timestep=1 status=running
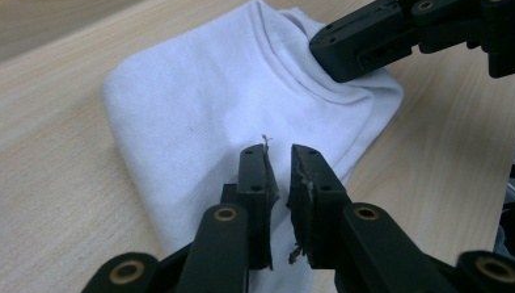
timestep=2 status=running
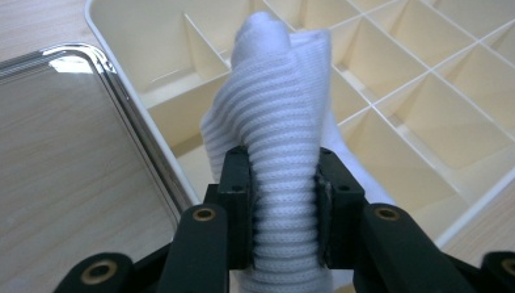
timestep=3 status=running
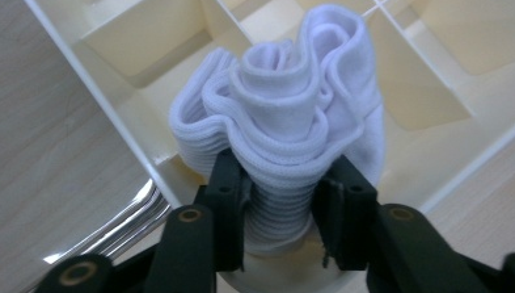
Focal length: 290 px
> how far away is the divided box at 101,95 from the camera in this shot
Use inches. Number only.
3.4
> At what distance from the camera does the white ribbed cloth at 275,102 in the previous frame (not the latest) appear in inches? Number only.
3.4
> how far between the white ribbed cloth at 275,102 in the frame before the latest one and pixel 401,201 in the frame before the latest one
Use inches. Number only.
5.5
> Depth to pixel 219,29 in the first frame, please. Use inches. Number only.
4.0
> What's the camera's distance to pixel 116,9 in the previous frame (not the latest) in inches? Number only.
6.5
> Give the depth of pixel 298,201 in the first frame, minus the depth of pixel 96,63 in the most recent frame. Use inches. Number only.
-1.4
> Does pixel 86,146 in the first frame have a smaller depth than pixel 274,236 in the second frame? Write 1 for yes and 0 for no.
0
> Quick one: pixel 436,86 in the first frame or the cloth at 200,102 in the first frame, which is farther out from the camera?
pixel 436,86 in the first frame
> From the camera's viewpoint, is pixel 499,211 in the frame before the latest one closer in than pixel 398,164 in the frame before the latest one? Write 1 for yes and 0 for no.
0
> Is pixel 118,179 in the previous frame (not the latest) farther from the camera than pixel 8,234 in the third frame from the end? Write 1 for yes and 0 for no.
1
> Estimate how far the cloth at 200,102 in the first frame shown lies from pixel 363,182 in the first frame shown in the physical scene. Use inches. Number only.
3.7
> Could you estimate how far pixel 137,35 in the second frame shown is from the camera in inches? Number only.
7.3
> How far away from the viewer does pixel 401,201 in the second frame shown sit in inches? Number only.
7.2
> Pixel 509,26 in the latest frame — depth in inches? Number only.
5.5
